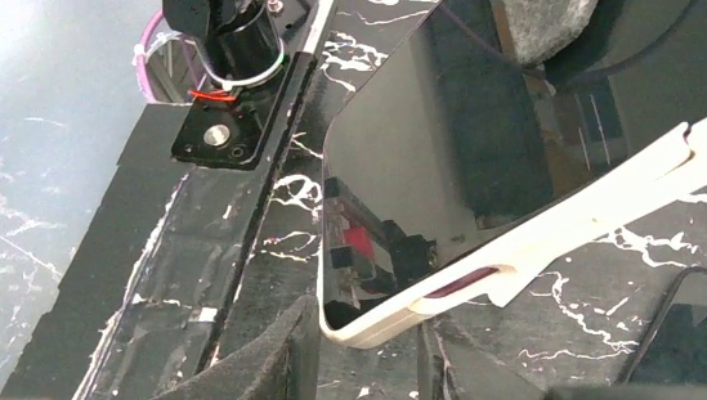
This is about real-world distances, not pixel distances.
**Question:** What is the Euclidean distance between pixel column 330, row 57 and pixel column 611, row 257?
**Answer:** 277 mm

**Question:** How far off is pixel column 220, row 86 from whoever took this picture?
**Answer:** 464 mm

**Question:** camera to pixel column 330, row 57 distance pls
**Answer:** 480 mm

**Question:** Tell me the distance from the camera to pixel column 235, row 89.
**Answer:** 458 mm

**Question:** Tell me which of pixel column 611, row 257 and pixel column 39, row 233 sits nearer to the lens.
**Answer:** pixel column 611, row 257

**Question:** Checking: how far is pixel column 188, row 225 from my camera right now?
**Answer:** 408 mm

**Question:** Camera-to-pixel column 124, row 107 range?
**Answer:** 486 mm

